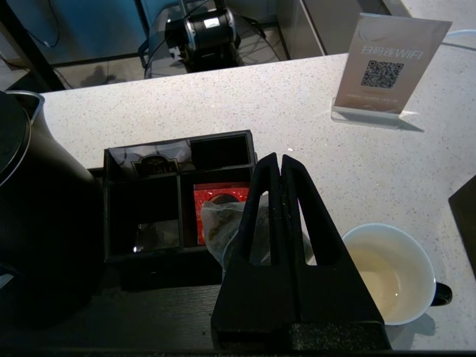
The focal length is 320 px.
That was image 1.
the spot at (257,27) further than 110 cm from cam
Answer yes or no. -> yes
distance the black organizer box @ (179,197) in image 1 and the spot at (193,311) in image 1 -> Roughly 13.2 cm in a straight line.
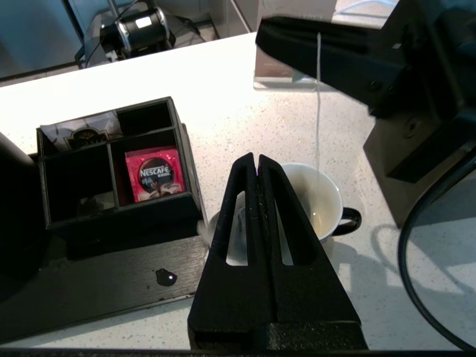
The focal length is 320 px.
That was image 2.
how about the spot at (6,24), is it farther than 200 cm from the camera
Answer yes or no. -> no
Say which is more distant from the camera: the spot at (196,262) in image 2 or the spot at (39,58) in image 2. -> The spot at (39,58) in image 2 is more distant.
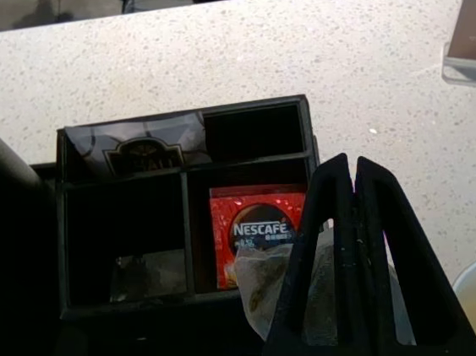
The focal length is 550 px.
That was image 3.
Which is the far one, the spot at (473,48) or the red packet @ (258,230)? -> The spot at (473,48) is further away.
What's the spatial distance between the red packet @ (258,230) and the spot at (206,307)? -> Somewhere around 6.0 cm.
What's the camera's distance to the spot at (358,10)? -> Roughly 52.2 cm.
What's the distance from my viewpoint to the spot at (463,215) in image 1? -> Looks like 37.4 cm.
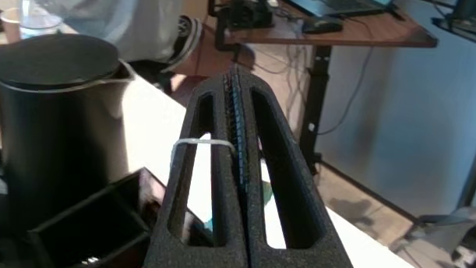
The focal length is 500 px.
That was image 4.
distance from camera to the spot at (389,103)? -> It's about 175.5 cm away.
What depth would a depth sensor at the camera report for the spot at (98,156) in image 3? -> 38.4 cm from the camera.
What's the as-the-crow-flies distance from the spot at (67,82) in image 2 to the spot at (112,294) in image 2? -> 37.0 cm or so.
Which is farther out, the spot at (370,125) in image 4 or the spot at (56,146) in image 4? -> I'd go with the spot at (370,125) in image 4.
